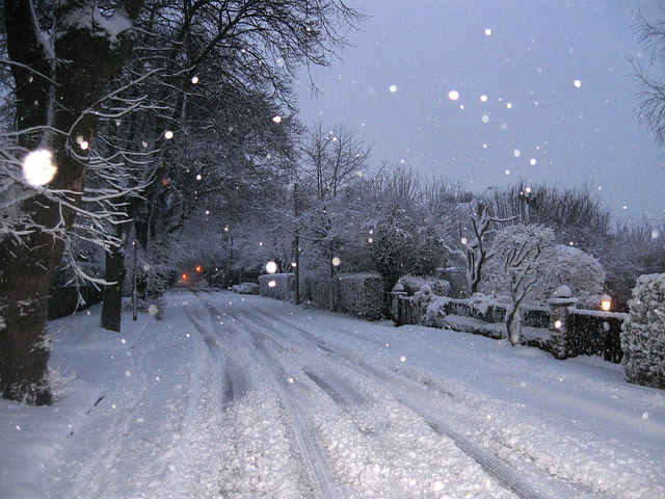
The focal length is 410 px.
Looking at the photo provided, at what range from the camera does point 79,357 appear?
28.5 feet

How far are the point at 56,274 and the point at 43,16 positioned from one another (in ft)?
52.4

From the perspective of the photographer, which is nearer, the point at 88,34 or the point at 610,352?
the point at 88,34

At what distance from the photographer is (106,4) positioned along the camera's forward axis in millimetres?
8898

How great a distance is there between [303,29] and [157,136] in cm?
489

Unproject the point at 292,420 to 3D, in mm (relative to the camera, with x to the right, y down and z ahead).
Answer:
(-518, 2214, 5250)

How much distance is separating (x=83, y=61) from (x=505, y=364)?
29.8 ft

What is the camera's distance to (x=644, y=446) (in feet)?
14.9

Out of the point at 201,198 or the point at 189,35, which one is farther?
the point at 201,198

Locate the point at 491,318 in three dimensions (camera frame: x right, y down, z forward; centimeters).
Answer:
(496, 215, 1261)

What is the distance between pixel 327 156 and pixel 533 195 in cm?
1942

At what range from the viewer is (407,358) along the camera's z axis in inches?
360

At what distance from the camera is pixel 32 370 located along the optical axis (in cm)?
504

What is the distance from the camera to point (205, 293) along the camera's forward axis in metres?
41.5

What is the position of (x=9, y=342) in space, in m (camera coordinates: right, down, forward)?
(-3.80, 1.10, 4.77)

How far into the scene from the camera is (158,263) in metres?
18.8

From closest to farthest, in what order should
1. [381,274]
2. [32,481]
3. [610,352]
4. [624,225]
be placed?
[32,481] → [610,352] → [381,274] → [624,225]

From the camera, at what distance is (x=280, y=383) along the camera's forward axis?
7.09 meters

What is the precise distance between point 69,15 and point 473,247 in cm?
1464

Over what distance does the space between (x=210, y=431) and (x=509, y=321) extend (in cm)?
846

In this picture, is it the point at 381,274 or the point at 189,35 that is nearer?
the point at 189,35

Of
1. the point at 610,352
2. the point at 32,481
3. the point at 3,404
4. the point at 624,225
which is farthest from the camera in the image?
the point at 624,225

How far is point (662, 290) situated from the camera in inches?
265
